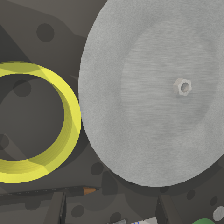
### Compute the depth of the coin in camera coordinates. Measure in centimetres. No need to be exact. Digits only.
33

### how far do I still have to push forward to be even with the roll of tape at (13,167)
Measure in centimetres. No need to be exact. Digits only.
6

### The gripper must shift which way to line up with the coin, left or right?
right

### Which direction, left or right, aligns the end effector with the nut?
right

### Determine how far the end effector tips are from the plate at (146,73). Measure in centimetres. No need to be exact. Digits only.
14

### Sideways, where's the roll of tape compared to the fingertips? Measure in centimetres. No need to be exact.
7 to the left

